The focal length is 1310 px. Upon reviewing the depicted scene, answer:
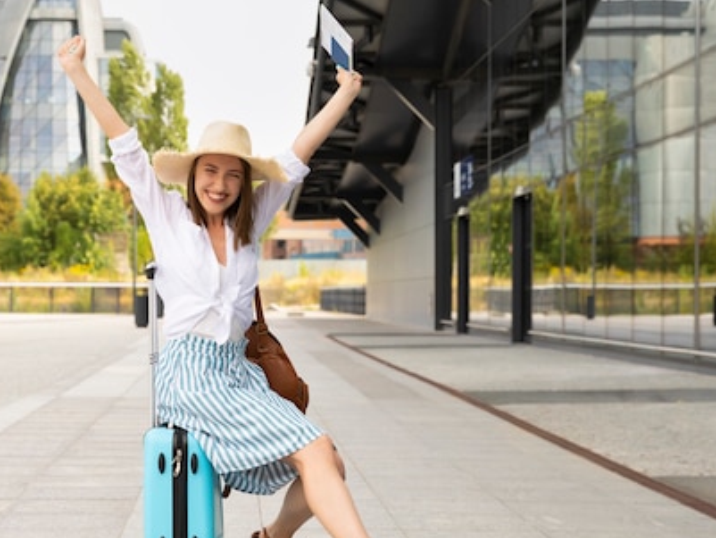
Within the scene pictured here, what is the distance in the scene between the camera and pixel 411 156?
41.8 meters

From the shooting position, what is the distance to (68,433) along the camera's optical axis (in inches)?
389

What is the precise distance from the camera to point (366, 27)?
30.1 m

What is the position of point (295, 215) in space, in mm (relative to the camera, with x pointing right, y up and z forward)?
(-2953, 2528, 61796)

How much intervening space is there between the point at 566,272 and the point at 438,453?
49.9ft

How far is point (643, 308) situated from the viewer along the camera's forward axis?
19.3 meters

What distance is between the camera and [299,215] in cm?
6199

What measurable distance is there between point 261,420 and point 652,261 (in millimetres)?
15261

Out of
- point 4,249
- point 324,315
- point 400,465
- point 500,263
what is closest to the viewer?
point 400,465

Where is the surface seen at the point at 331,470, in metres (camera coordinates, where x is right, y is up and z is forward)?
(-0.09, -0.66, 4.28)

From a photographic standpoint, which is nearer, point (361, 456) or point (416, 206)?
point (361, 456)

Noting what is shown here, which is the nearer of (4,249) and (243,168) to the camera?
(243,168)

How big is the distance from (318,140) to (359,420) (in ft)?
20.7

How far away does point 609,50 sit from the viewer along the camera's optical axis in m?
21.1

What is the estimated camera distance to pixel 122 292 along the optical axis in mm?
59924

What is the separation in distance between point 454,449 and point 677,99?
1026 cm

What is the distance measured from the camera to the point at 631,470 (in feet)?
25.6

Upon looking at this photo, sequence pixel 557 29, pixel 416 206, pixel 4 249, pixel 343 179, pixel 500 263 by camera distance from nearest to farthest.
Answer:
pixel 557 29
pixel 500 263
pixel 416 206
pixel 343 179
pixel 4 249

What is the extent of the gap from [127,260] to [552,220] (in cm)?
5222

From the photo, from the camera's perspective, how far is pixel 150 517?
4415 mm

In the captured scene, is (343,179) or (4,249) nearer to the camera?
(343,179)

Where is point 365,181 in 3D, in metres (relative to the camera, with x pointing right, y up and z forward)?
(0.28, 3.42, 51.27)

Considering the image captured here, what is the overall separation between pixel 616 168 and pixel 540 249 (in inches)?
204
